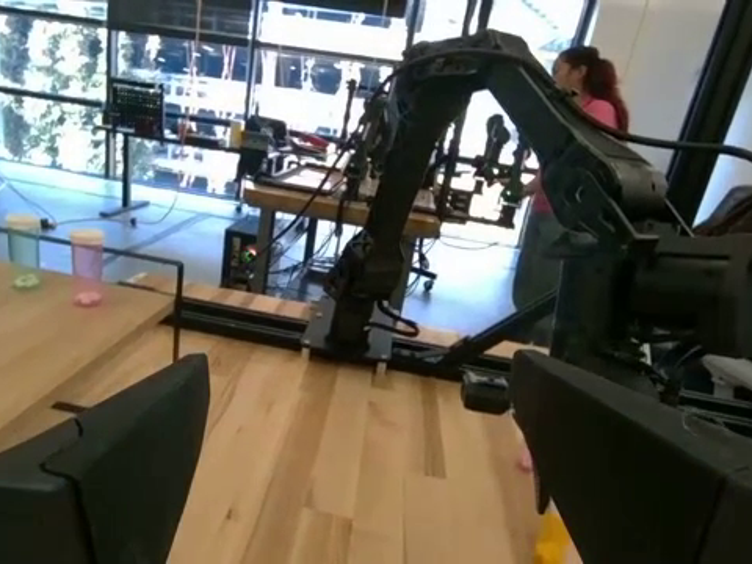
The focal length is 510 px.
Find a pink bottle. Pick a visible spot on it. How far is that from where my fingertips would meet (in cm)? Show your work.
Where the fingertips would meet: pixel (360, 375), depth ≈ 11.0 cm
Pink bottle: pixel (86, 237), depth ≈ 41.1 cm
Forward = object depth - fingertip depth = 41.1 - 11.0 = 30.1 cm
Right of the fingertips ≈ -19.5 cm
Down from the fingertips ≈ -5.9 cm
Distance = √(forward² + right² + down²) = √(30.1² + (-19.5)² + (-5.9)²) = 36.3 cm
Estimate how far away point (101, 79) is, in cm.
427.3
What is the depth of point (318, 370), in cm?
68.8
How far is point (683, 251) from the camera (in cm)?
32.7
